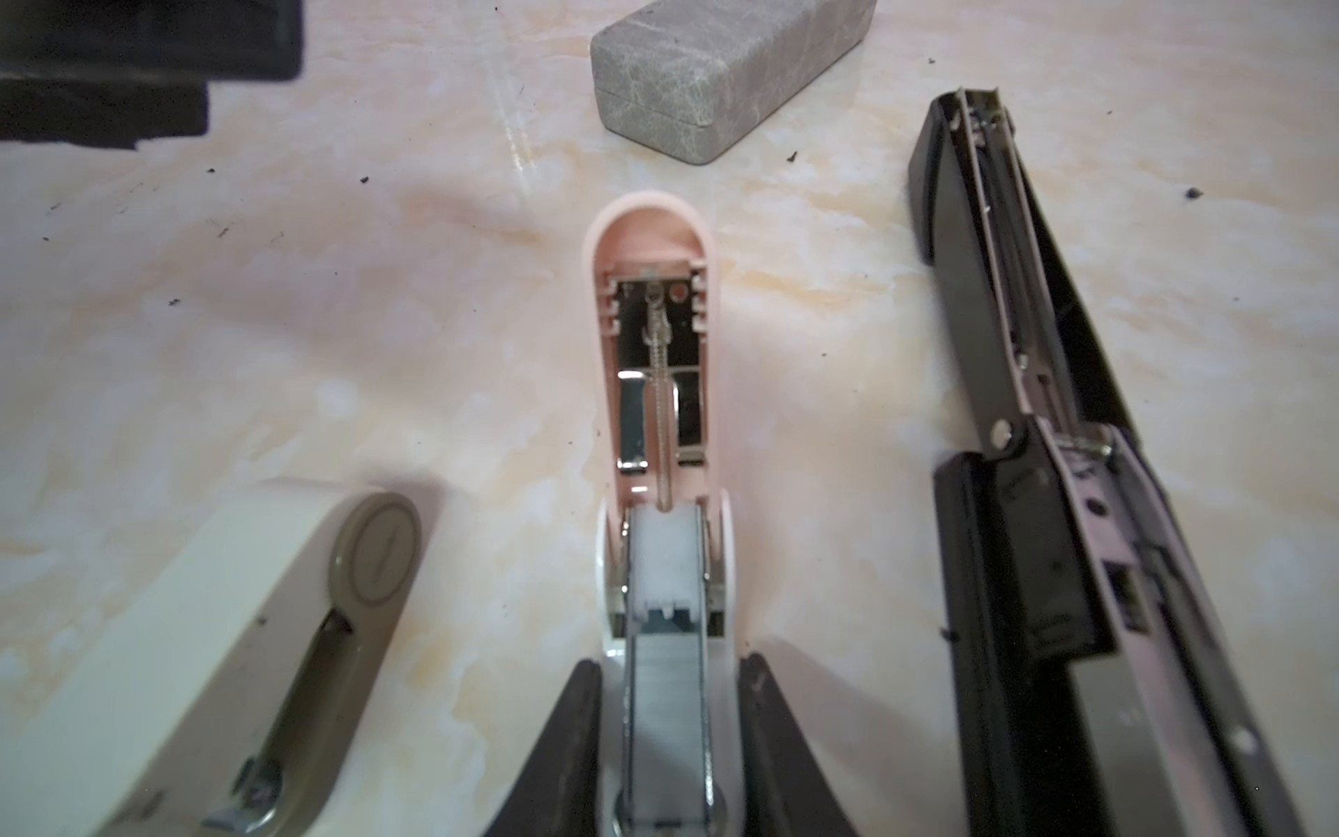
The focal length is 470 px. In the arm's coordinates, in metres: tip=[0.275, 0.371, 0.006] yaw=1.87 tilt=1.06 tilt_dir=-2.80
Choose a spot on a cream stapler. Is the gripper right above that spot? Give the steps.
Cream stapler: at (218, 651)
Spot straight below the gripper: (660, 687)
Offset right in the picture: about -0.067 m
Offset up in the picture: about 0.002 m
Picture right, in the arm's axes = (cos(yaw), sin(yaw)) = (cos(1.87), sin(1.87)) = (-0.295, 0.956)
Picture up, in the arm's axes = (-sin(yaw), cos(yaw)) = (-0.956, -0.295)
Move = offset right * picture right + offset up * picture up = -0.067 * (-0.295, 0.956) + 0.002 * (-0.956, -0.295) = (0.018, -0.065) m
New position = tip + move = (0.275, 0.371) + (0.018, -0.065) = (0.293, 0.306) m
Distance to move = sqrt(0.018^2 + (-0.065)^2) = 0.067 m
Lined up (within 0.02 m)? 0.067 >= 0.02, so no
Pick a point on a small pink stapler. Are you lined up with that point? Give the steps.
Small pink stapler: at (656, 349)
Spot straight below the gripper: (660, 687)
Offset right in the picture: about 0.002 m
Offset up in the picture: about 0.044 m
Picture right, in the arm's axes = (cos(yaw), sin(yaw)) = (cos(1.87), sin(1.87)) = (-0.295, 0.956)
Picture up, in the arm's axes = (-sin(yaw), cos(yaw)) = (-0.956, -0.295)
Move = offset right * picture right + offset up * picture up = 0.002 * (-0.295, 0.956) + 0.044 * (-0.956, -0.295) = (-0.043, -0.011) m
New position = tip + move = (0.275, 0.371) + (-0.043, -0.011) = (0.232, 0.360) m
Distance to move = sqrt((-0.043)^2 + (-0.011)^2) = 0.044 m
Lined up (within 0.02 m)? 0.044 >= 0.02, so no
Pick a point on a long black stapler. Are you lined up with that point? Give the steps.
Long black stapler: at (1052, 434)
Spot straight below the gripper: (660, 687)
Offset right in the picture: about 0.081 m
Offset up in the picture: about 0.040 m
Picture right, in the arm's axes = (cos(yaw), sin(yaw)) = (cos(1.87), sin(1.87)) = (-0.295, 0.956)
Picture up, in the arm's axes = (-sin(yaw), cos(yaw)) = (-0.956, -0.295)
Move = offset right * picture right + offset up * picture up = 0.081 * (-0.295, 0.956) + 0.040 * (-0.956, -0.295) = (-0.062, 0.066) m
New position = tip + move = (0.275, 0.371) + (-0.062, 0.066) = (0.213, 0.437) m
Distance to move = sqrt((-0.062)^2 + 0.066^2) = 0.091 m
Lined up (within 0.02 m)? 0.091 >= 0.02, so no
